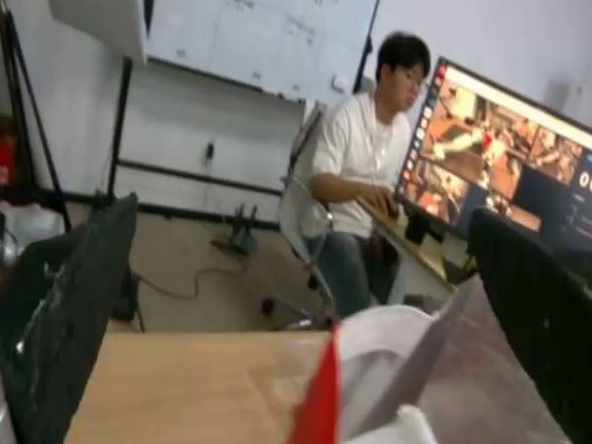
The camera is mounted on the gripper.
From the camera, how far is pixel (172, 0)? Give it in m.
Approximately 2.37 metres.
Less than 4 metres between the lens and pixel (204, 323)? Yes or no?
Yes.
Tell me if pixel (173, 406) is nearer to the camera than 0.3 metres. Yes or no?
No.
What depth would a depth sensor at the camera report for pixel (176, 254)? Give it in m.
Approximately 2.64 metres.
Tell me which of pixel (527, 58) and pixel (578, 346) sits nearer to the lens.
Pixel (578, 346).
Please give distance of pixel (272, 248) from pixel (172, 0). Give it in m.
Approximately 1.47 metres.
